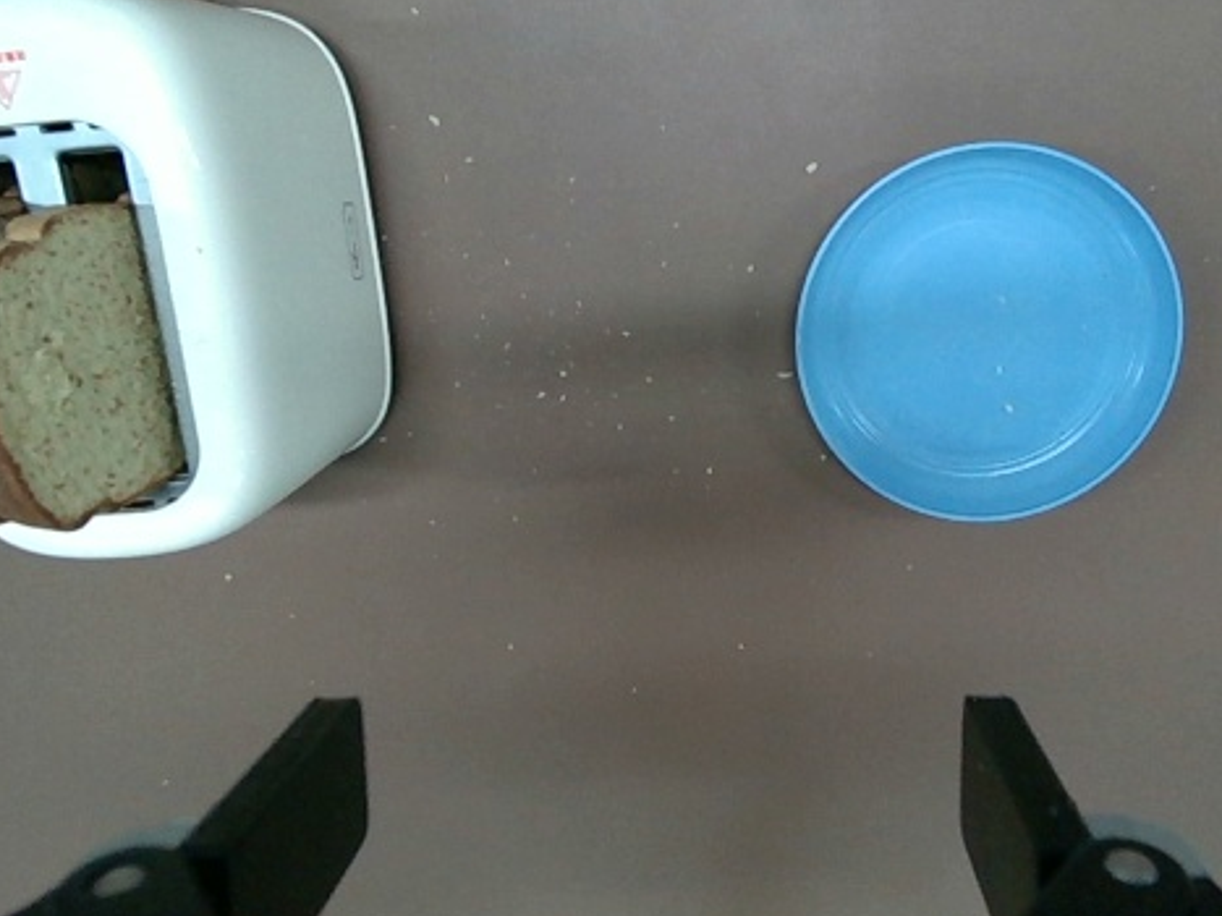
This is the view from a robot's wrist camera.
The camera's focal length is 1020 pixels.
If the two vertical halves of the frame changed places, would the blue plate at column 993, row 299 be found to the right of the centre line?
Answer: no
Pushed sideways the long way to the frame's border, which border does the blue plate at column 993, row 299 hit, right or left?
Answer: left
